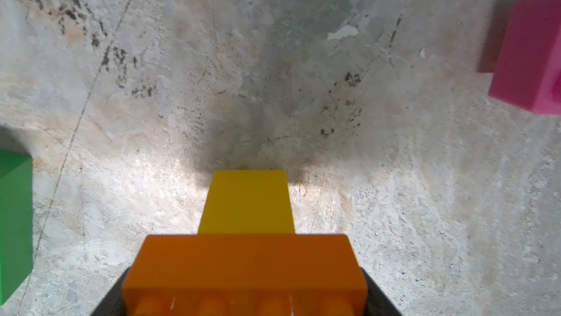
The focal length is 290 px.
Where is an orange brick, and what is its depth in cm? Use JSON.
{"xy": [238, 303], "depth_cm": 7.2}
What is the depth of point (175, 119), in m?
0.119
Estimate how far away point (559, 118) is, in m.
0.119
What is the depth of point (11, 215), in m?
0.122
